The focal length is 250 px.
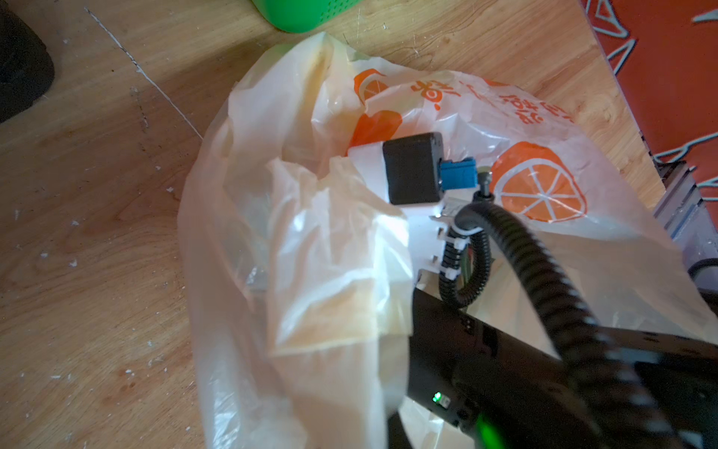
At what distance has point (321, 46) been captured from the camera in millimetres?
160

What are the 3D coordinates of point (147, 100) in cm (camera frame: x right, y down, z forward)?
(-17.9, -8.9, 20.6)

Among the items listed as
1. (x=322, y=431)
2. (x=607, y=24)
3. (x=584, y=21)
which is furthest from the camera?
(x=607, y=24)

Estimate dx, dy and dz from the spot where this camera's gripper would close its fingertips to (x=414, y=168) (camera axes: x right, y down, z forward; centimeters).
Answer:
(2.4, -7.2, 2.4)

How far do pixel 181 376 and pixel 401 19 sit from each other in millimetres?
390

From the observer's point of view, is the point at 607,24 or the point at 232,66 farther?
the point at 607,24

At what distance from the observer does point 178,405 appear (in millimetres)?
200

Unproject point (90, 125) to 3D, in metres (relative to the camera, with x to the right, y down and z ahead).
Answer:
(-0.212, -0.065, 0.194)

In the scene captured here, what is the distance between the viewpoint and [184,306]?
0.205 m

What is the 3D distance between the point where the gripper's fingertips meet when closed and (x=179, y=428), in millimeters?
210

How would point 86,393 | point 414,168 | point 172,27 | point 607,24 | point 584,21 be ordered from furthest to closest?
point 607,24 > point 584,21 > point 172,27 > point 86,393 > point 414,168

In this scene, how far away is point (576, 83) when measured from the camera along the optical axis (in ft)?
1.225

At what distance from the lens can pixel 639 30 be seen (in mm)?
414

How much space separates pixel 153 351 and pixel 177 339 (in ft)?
0.056

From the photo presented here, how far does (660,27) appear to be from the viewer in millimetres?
397

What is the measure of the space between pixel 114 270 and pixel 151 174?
2.93 inches

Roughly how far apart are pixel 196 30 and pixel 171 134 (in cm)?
9.0

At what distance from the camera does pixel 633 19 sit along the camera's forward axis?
413mm

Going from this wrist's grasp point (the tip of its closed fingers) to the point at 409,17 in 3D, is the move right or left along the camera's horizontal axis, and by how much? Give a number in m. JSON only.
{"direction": "right", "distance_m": 0.052}

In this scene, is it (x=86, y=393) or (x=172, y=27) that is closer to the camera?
(x=86, y=393)

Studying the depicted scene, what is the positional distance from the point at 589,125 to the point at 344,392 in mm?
493

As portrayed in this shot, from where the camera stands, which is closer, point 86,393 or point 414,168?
point 414,168

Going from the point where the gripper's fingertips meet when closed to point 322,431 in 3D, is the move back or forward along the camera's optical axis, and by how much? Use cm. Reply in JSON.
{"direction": "back", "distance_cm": 3.3}

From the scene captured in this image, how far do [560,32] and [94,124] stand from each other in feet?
1.841

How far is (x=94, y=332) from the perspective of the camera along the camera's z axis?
7.37 inches

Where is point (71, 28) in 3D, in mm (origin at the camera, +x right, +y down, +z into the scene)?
(-227, -135, 194)

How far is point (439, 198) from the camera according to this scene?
0.391ft
